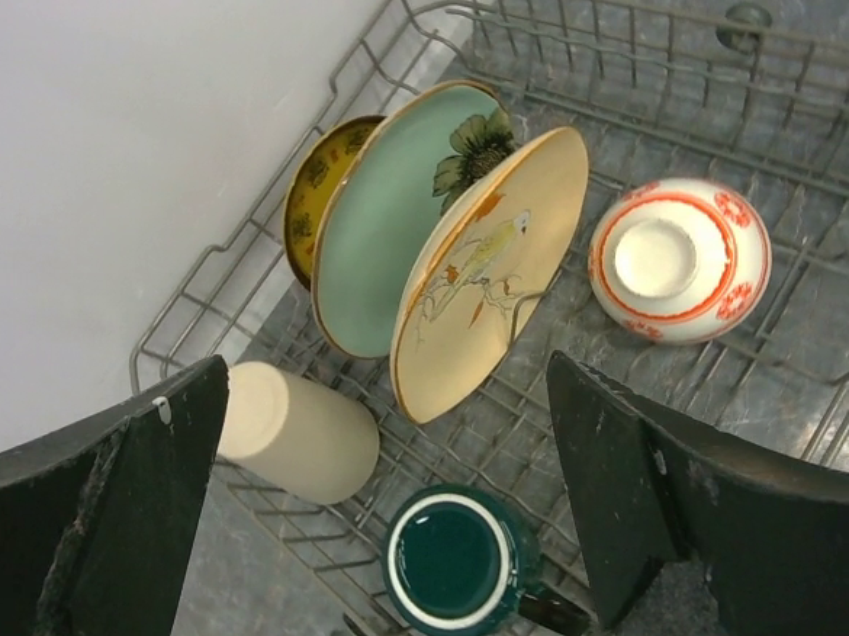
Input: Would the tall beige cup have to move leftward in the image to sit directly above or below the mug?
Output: no
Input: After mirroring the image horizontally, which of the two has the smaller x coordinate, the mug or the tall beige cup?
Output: the mug
